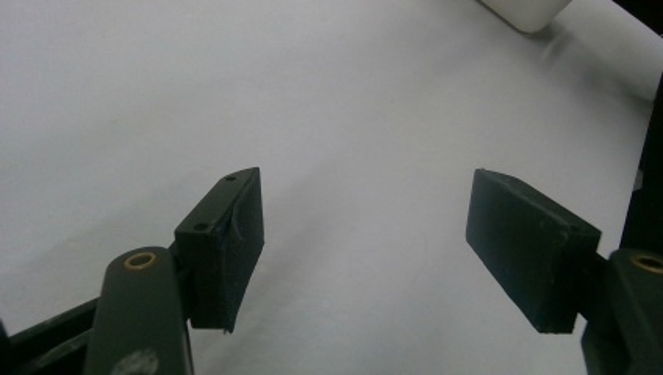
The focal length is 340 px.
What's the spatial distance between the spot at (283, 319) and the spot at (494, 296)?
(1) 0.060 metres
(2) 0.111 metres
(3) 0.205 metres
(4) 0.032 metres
2

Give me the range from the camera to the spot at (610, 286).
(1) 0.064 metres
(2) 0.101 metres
1

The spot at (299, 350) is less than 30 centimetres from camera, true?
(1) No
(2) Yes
2

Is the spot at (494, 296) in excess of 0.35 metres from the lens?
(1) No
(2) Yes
1

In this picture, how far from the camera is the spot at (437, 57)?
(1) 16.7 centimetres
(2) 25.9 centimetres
2

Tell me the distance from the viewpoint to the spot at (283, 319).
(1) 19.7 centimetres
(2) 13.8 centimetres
2

